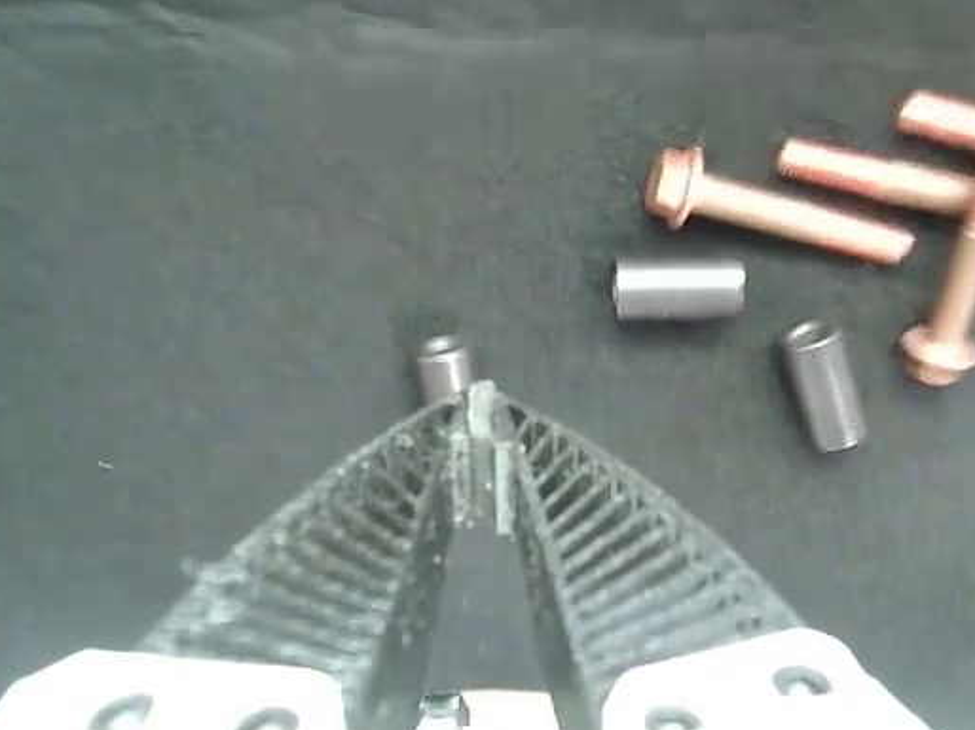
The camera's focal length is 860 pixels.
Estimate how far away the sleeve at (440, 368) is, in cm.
23.5
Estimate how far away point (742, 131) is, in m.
0.224
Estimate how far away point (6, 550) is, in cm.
25.0
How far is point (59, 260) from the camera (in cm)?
22.9
